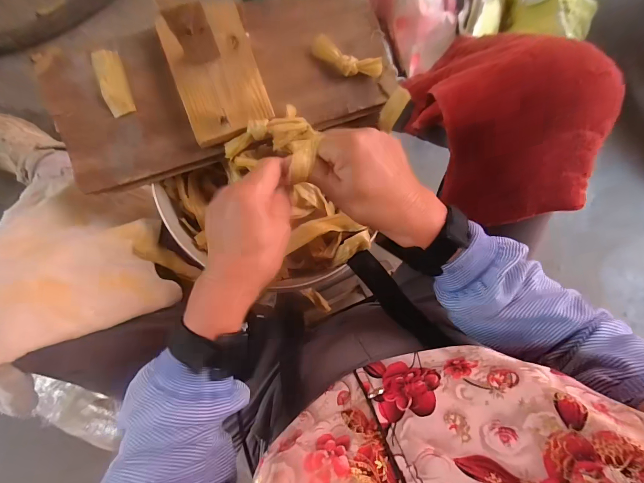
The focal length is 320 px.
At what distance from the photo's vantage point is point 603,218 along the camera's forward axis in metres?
0.73

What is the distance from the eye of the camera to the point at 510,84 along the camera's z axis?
31.4cm

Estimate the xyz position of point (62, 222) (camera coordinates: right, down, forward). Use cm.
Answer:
(-31.9, -2.3, 38.6)

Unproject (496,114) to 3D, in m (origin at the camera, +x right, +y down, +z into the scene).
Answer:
(0.180, -0.131, 0.325)

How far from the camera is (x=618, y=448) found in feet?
0.47

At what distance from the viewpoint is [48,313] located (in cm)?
29.2

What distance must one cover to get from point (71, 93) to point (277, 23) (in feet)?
0.84

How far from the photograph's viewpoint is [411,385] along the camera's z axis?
0.24m

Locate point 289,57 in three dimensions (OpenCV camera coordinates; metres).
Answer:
(-0.040, -0.226, 0.387)

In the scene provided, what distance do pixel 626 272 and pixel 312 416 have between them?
2.845 ft

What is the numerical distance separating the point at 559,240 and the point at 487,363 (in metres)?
0.68

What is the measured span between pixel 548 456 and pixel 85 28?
3.342 feet

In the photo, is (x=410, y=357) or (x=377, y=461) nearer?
(x=377, y=461)

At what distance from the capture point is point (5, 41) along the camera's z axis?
0.64 metres

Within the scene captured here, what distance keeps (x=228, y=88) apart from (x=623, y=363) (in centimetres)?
42.5

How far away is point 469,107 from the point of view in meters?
0.34

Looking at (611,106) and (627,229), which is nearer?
(611,106)

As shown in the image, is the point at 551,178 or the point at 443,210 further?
the point at 551,178

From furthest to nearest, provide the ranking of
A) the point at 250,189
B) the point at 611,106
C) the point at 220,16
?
the point at 220,16 → the point at 611,106 → the point at 250,189

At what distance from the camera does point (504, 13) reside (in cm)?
68.4

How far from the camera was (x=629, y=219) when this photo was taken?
731 mm

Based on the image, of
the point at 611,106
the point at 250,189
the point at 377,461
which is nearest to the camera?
the point at 377,461
